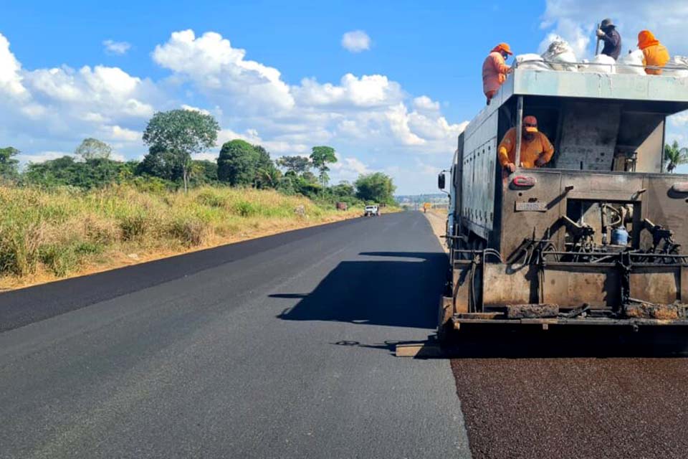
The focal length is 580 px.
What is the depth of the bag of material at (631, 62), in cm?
654.9
